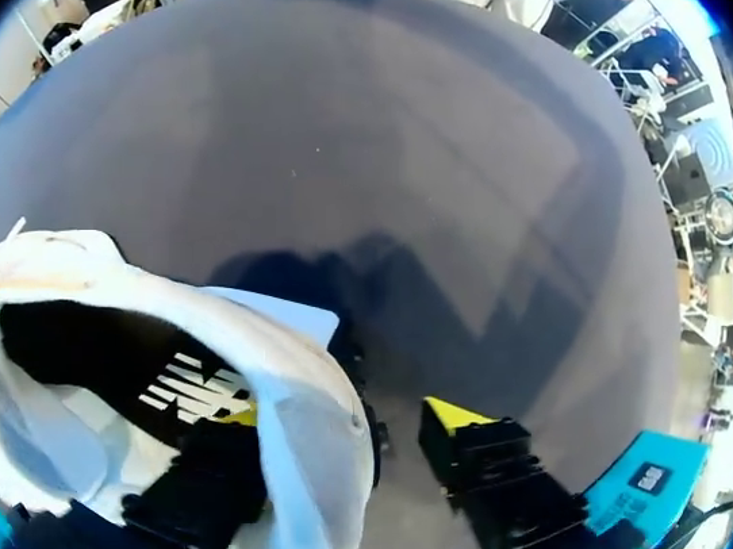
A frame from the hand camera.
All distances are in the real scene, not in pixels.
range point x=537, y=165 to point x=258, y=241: 23 cm.
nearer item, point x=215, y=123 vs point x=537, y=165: Point x=215, y=123.
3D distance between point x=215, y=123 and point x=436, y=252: 16 cm.
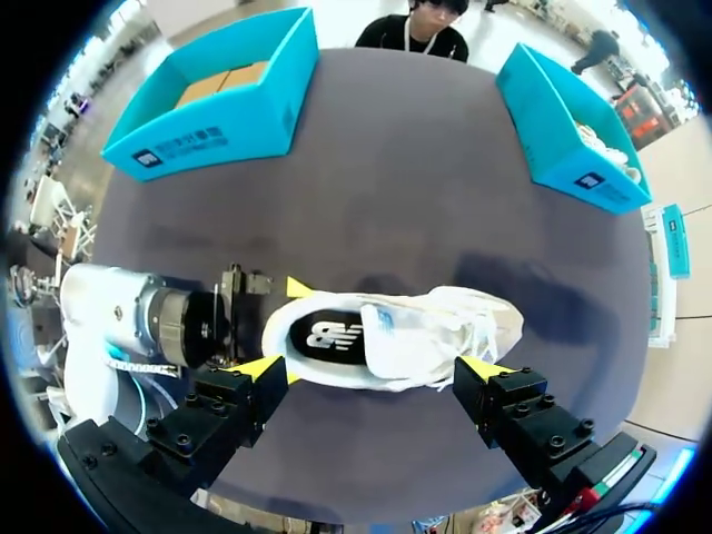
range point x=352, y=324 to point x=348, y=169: 21 cm.
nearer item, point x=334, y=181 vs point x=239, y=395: Point x=239, y=395.
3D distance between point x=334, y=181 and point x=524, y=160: 34 cm.
